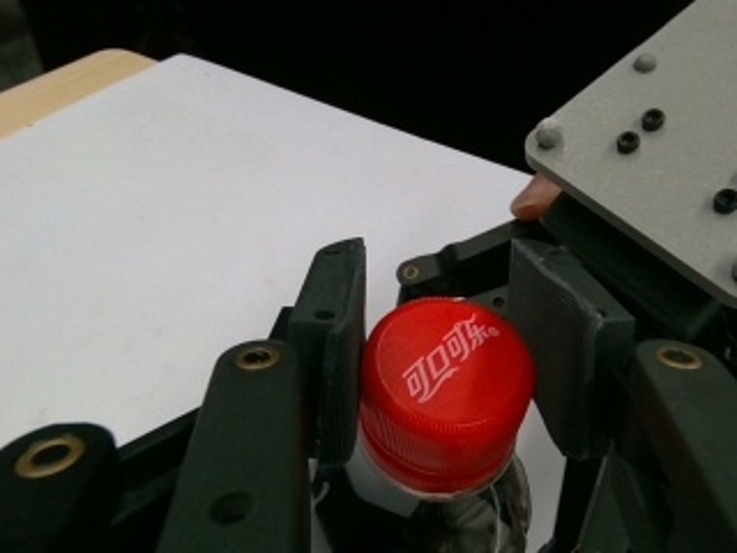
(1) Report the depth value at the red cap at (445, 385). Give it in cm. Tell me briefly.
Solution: From the lens, the red cap at (445, 385) is about 9.0 cm away.
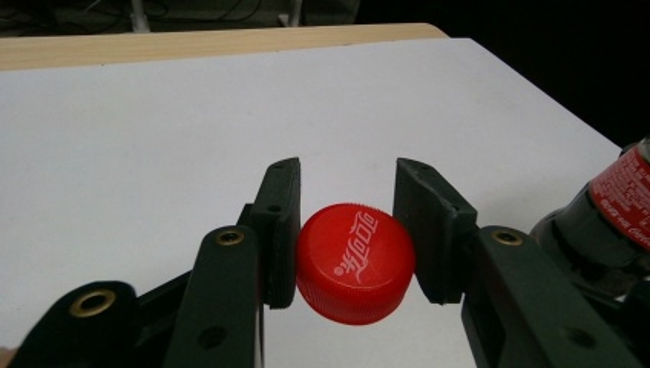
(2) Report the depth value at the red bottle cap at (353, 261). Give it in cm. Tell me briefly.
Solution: From the lens, the red bottle cap at (353, 261) is about 8.3 cm away.
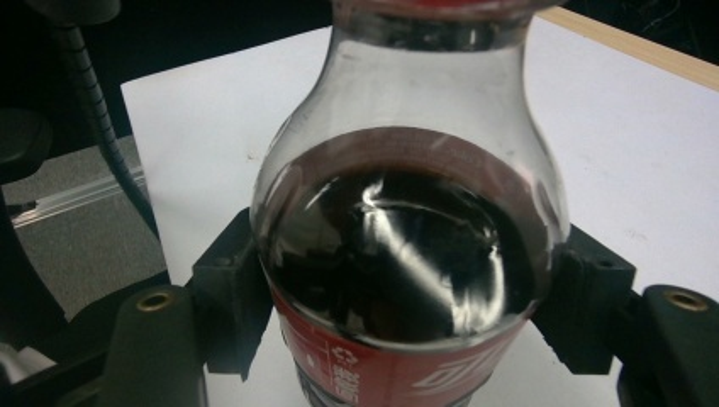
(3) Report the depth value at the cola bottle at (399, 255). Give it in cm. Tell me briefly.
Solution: From the lens, the cola bottle at (399, 255) is about 6.5 cm away.
